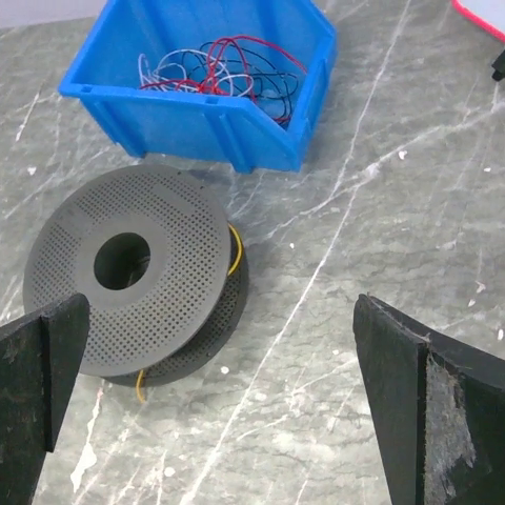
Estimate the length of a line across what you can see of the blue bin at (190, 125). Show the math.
Actual size ~ 26.8 cm
Edges: (59, 86), (327, 86)
Size in the image = 327 - 59 = 268 px
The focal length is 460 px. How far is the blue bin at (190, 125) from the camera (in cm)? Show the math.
Depth = focal length * actual size / size in the image = 460 * 26.8 / 268 = 46.0 cm
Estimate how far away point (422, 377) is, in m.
0.094
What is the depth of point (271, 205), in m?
0.462
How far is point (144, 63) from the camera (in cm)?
52.9
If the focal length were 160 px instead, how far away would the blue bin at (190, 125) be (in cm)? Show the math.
Depth = focal length * actual size / size in the image = 160 * 26.8 / 268 = 16.0 cm
